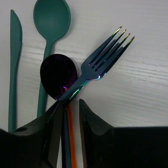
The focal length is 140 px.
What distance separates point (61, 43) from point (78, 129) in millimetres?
102

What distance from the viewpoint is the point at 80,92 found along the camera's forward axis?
16.1 centimetres

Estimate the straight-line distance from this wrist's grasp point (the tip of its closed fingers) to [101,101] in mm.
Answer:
37

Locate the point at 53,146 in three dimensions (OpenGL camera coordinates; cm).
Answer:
(-2.1, -4.3, -9.2)

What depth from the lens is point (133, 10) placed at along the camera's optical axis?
0.150 metres

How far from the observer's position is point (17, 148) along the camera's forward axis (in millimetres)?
45

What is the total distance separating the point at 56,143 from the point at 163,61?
0.445 feet

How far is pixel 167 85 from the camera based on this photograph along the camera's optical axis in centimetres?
15.5

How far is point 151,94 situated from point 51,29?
5.21 inches

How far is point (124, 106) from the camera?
0.525 feet

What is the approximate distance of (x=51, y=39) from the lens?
15.3 cm

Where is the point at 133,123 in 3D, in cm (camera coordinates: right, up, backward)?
(5.7, -4.5, -16.1)

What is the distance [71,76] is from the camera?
14.8 cm

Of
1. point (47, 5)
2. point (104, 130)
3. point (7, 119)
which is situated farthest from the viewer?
point (7, 119)

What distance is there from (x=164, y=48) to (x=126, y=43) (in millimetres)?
41

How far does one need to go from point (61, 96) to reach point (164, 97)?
114 millimetres

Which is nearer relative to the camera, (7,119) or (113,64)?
(113,64)

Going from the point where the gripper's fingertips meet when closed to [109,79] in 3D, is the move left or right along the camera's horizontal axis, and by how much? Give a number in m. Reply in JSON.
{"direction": "right", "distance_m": 0.042}

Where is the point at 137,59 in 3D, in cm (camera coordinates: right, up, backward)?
(5.8, 2.6, -15.4)

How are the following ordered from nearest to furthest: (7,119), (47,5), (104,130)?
(104,130) < (47,5) < (7,119)

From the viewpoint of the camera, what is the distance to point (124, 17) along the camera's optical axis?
0.495 ft

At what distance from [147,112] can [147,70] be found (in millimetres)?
46

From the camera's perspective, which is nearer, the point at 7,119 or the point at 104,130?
the point at 104,130

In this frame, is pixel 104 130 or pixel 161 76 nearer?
pixel 104 130

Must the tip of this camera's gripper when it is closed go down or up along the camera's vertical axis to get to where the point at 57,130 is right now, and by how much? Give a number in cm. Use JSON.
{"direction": "down", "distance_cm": 1.9}

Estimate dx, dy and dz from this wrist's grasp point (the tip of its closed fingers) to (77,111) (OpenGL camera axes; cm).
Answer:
(0.6, -1.2, -1.3)

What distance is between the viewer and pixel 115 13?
151mm
